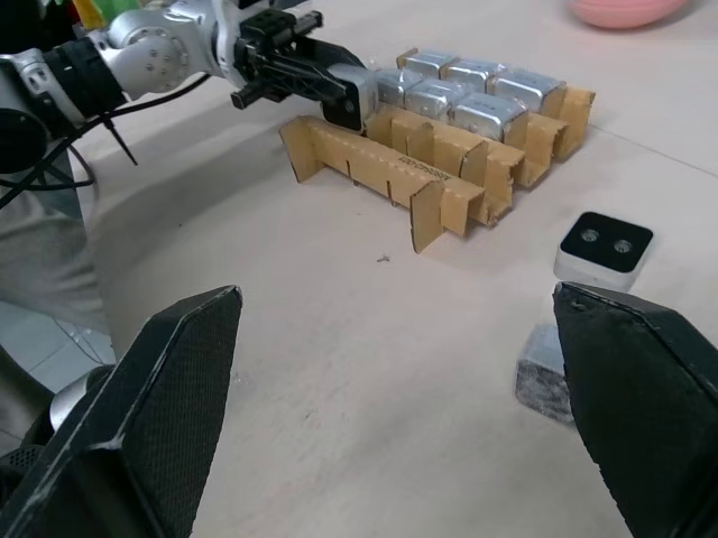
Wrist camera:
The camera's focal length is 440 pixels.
> Depth reading at the spot at (176, 517)? [cm] Tell me briefly.
Its depth is about 6.6cm.
> Depth-wise, which is further back, the spot at (99, 95) or the spot at (109, 380)? Tell me briefly.
That's the spot at (99, 95).
> How far does the camera sit from the spot at (675, 260)? [cm] Tell me briefly.
The depth is 26.2cm.
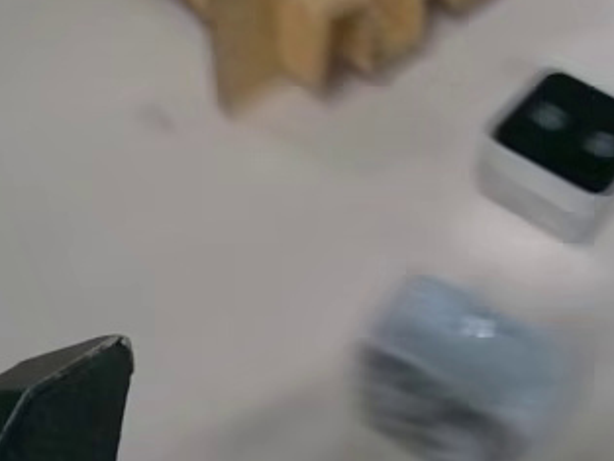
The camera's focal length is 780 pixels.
> Depth reading at the spot at (460, 38)? [cm] Tell me briefly.
Its depth is about 29.4cm.
> Depth-wise, which is further back, the spot at (520, 89) or the spot at (389, 358)? Tell me briefly.
That's the spot at (520, 89).
> How far does the camera sit from the spot at (65, 446)? [cm] Tell me briefly.
The depth is 7.8cm.
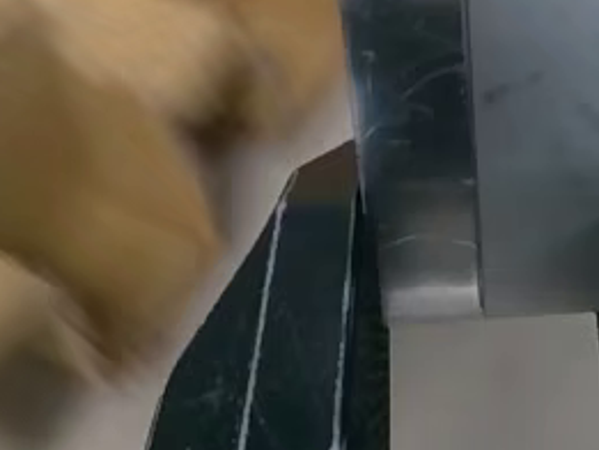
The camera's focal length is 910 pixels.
> Depth reading at the spot at (276, 260)? [cm] Tell me briefly.
Its depth is about 7.2cm.
> Depth-wise, which is further back, the spot at (168, 419) or the spot at (115, 361)? Tell me briefly.
That's the spot at (115, 361).
> How far does the camera sit from the spot at (69, 320)? [cm] Tell me briefly.
The depth is 12.4cm.
